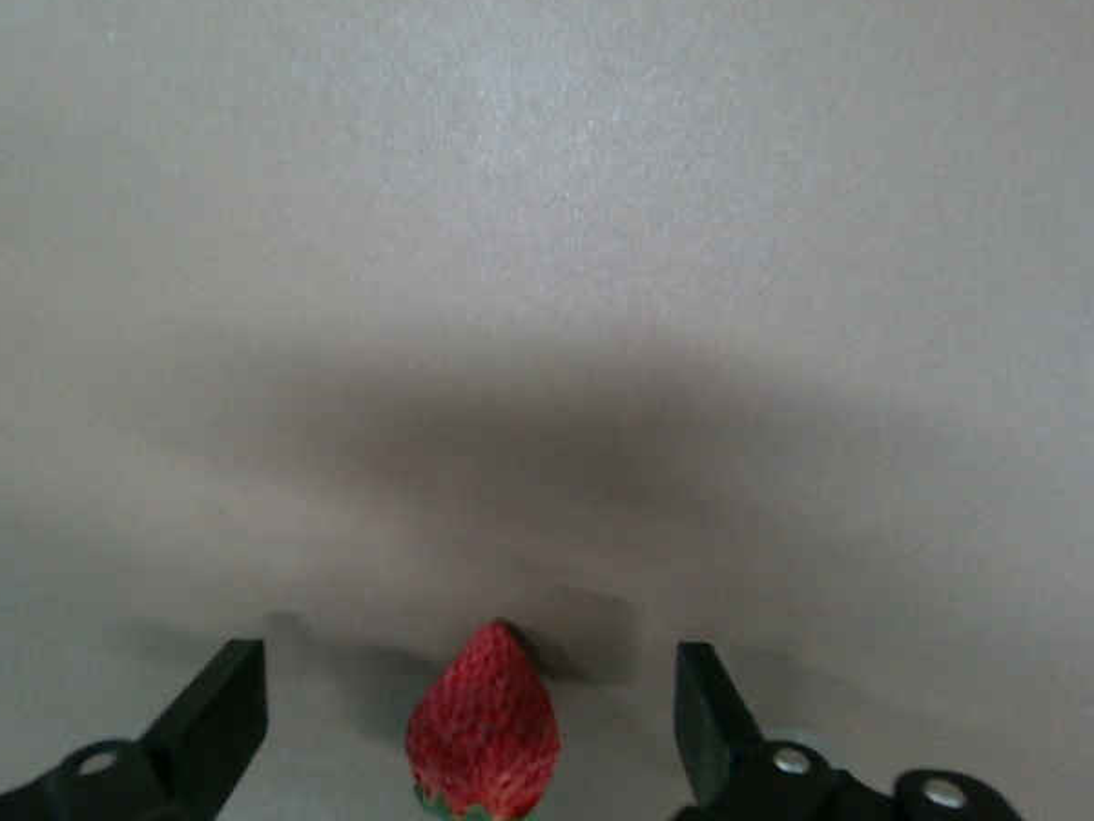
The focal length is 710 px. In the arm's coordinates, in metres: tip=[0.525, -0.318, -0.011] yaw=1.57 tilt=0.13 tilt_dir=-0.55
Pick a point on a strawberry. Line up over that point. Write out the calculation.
Strawberry: pixel (484, 730)
Where the gripper would land: (471, 658)
Offset right in the picture ≈ 0.006 m
Offset up in the picture ≈ -0.001 m
Picture right, in the arm's axes = (cos(yaw), sin(yaw)) = (cos(1.57), sin(1.57)) = (0.001, 1.000)
Picture up, in the arm's axes = (-sin(yaw), cos(yaw)) = (-1.000, 0.001)
Move = offset right × picture right + offset up × picture up = 0.006 × (0.001, 1.000) + (-0.001) × (-1.000, 0.001) = (0.001, 0.006) m
Goal = tip + move = (0.525, -0.318) + (0.001, 0.006) = (0.526, -0.312) m
Length of the move = √(0.001² + 0.006²) = 0.006 m
Lined up before moving (within 0.02 m)? 0.006 < 0.02, so yes
